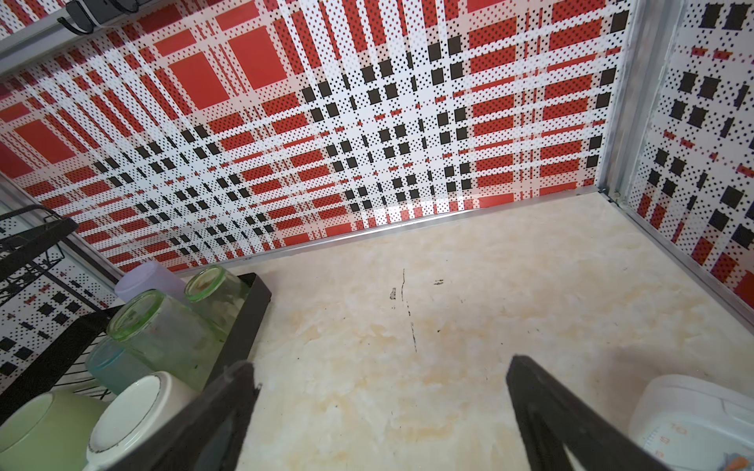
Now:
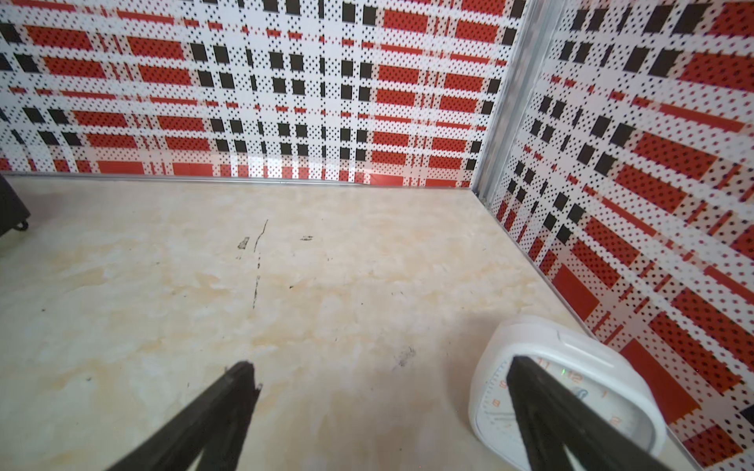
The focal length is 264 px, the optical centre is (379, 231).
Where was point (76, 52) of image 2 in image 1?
[265, 177]
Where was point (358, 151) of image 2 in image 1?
[464, 181]
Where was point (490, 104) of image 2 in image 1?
[606, 95]
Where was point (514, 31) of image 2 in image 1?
[625, 13]
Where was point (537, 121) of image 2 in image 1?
[679, 103]
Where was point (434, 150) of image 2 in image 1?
[544, 159]
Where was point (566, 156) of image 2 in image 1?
[732, 142]
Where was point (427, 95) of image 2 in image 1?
[527, 112]
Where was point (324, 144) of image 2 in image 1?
[432, 184]
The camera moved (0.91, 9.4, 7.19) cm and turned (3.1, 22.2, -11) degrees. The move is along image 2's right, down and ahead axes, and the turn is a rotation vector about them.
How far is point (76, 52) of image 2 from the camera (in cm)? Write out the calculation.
Match in image 1: (265, 177)
Lens distortion: small, but non-square pixels can throw off triangulation
Depth ~ 37.8 cm
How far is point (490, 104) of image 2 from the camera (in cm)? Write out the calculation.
Match in image 1: (606, 95)
Lens distortion: small, but non-square pixels can throw off triangulation
Depth ~ 48.6 cm
